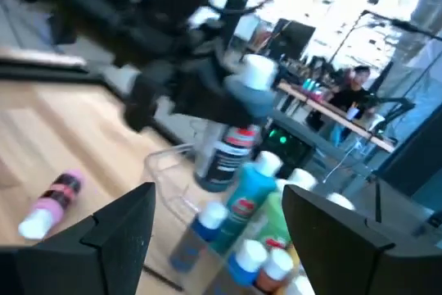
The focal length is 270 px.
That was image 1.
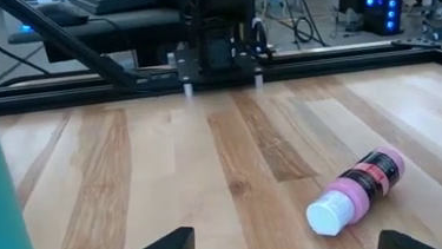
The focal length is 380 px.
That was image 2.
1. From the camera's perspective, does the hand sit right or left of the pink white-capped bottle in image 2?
left
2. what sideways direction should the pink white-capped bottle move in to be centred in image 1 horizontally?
right
